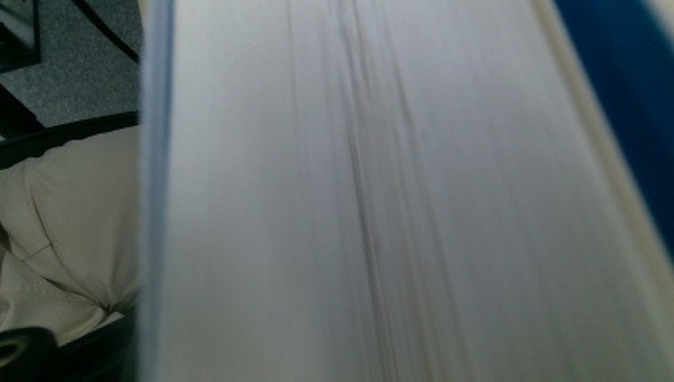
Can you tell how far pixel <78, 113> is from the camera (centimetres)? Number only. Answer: 102.9
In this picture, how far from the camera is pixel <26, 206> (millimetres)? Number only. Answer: 346
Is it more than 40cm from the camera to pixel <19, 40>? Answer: yes
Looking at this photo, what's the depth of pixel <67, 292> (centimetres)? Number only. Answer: 35.0
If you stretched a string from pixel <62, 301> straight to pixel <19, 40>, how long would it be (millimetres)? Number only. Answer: 1157
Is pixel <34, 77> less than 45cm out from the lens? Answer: no
